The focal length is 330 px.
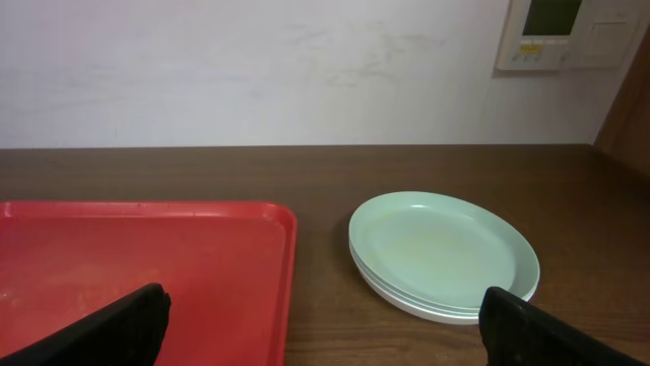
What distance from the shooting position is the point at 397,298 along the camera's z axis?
11.25 inches

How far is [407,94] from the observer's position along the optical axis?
582mm

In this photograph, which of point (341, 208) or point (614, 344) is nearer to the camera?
point (614, 344)

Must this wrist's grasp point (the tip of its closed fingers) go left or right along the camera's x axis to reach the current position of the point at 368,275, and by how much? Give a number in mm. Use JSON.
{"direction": "right", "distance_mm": 43}

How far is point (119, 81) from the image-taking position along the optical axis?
555mm

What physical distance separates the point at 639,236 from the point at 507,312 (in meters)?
0.46

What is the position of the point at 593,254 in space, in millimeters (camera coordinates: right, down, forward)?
(303, 81, 364)

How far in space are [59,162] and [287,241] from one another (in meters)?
0.46

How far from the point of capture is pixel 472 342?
0.27m

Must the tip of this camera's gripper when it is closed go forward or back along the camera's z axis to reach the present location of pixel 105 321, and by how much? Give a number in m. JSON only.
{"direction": "back", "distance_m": 0.025}

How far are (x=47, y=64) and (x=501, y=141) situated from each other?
2.674ft

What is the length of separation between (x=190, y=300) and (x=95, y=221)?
0.667 ft

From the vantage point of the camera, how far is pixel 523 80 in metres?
0.58

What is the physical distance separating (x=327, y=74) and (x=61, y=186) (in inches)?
17.59

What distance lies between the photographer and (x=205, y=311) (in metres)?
0.29

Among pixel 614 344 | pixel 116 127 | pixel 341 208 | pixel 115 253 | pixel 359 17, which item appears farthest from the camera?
pixel 116 127

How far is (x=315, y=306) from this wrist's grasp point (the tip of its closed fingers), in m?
0.22

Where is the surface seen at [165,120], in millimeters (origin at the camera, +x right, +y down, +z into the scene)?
(-283, -110, 591)

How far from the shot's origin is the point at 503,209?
44.0cm

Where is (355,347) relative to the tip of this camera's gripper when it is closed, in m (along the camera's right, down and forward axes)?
(0.028, 0.099, 0.171)

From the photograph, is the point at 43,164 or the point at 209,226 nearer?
the point at 209,226

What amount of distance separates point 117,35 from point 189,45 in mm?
112

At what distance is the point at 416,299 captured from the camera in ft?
0.91

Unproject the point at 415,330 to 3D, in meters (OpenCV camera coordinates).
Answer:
(0.080, 0.127, 0.279)

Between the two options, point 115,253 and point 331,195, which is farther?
point 331,195

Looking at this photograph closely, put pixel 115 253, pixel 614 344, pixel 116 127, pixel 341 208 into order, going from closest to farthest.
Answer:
pixel 614 344
pixel 115 253
pixel 341 208
pixel 116 127

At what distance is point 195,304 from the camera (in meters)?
0.30
